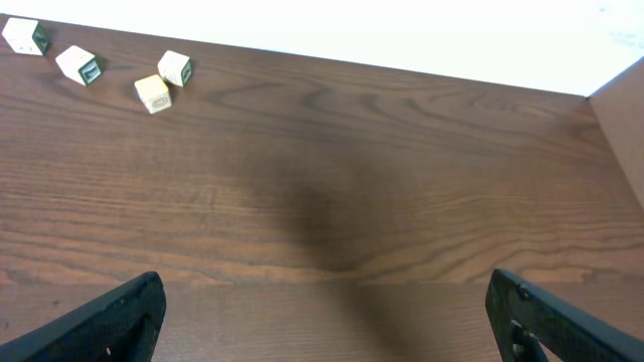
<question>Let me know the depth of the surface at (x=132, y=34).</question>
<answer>18.7 in.</answer>
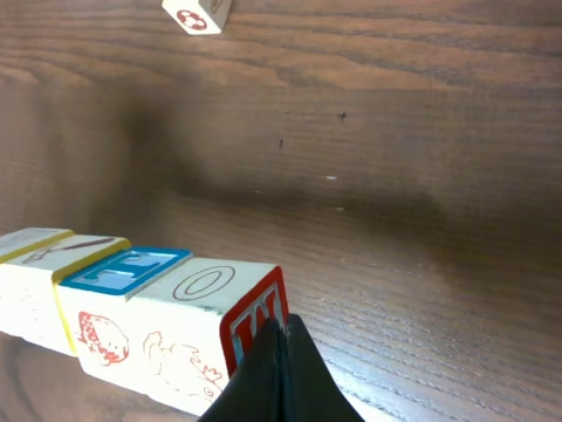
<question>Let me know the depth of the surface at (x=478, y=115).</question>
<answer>7.3 in.</answer>
